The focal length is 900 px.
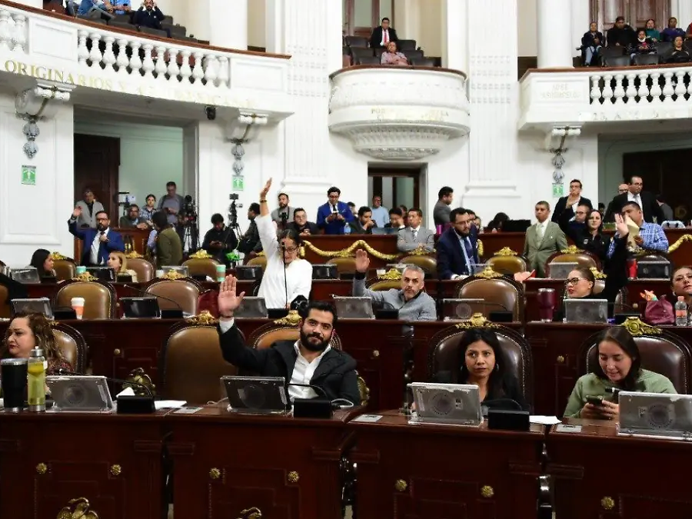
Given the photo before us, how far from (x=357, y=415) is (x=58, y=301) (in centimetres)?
336

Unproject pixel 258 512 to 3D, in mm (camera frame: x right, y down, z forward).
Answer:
(-290, 839, 2980)

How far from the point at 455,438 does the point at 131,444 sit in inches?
44.0

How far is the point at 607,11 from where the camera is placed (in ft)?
51.2

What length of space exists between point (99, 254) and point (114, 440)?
21.6 feet

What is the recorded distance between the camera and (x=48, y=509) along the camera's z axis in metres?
3.09

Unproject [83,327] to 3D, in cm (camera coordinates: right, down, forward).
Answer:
(-153, 40, 523)

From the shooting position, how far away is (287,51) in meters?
13.1

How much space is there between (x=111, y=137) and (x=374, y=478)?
12821 millimetres

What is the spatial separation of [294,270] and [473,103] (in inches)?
323

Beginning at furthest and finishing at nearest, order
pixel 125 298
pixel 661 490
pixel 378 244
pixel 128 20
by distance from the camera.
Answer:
pixel 128 20
pixel 378 244
pixel 125 298
pixel 661 490

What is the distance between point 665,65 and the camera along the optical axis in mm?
12806

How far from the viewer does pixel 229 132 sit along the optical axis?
13.0 metres

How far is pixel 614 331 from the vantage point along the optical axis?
354 cm

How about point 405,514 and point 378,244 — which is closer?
point 405,514

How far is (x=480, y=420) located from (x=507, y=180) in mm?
11040

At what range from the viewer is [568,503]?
280 centimetres

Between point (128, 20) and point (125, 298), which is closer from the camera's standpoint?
point (125, 298)

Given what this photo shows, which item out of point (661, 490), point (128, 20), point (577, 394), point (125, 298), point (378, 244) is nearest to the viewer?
point (661, 490)

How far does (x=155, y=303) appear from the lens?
545 cm

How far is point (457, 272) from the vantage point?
770 centimetres

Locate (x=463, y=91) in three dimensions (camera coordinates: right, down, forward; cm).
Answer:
(175, -252, 1347)

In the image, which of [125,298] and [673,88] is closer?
[125,298]
